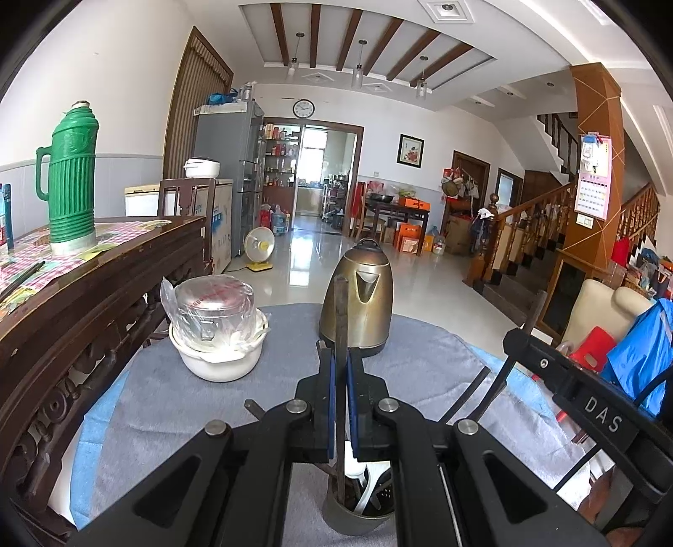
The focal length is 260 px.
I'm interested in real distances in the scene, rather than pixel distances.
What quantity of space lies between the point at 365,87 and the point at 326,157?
5.026 ft

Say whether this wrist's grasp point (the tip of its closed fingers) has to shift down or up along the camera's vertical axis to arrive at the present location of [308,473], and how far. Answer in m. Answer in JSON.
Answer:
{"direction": "down", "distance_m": 0.211}

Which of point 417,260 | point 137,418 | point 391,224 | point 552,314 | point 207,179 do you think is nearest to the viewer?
point 137,418

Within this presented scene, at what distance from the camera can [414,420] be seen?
0.072 m

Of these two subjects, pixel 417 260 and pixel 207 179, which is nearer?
pixel 207 179

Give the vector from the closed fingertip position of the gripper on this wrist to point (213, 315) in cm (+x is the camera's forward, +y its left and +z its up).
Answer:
(22.2, 18.1, -0.5)

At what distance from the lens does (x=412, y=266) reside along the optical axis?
11.318 feet

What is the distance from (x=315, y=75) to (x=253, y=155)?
1.906 metres

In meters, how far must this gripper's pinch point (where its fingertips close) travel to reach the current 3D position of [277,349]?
0.422

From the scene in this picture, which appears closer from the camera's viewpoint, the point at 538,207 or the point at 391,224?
the point at 538,207

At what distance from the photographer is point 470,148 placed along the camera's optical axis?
412.5cm

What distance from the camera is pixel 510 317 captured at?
226.7cm

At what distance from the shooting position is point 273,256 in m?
3.035

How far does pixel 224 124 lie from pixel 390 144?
9.862 ft

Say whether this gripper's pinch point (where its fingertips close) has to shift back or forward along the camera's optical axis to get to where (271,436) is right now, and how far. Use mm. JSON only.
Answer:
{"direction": "back", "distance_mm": 62}

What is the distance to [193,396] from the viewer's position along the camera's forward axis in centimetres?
35.7

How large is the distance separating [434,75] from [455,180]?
88.13 inches

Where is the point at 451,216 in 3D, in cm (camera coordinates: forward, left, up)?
(465.1, -229.3, 144.2)

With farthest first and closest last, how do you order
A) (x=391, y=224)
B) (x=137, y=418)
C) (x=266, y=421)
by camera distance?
(x=391, y=224)
(x=137, y=418)
(x=266, y=421)

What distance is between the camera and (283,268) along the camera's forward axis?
8.943 ft

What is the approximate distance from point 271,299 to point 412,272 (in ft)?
6.388

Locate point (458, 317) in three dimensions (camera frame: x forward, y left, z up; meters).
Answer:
(2.174, -1.120, -0.262)

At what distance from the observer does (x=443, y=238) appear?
14.598ft

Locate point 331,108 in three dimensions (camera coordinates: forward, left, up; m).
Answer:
(3.721, 0.085, 3.136)

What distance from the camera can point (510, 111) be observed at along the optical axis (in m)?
2.956

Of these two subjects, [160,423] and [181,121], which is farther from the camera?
[181,121]

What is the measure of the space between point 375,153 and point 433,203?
4.815ft
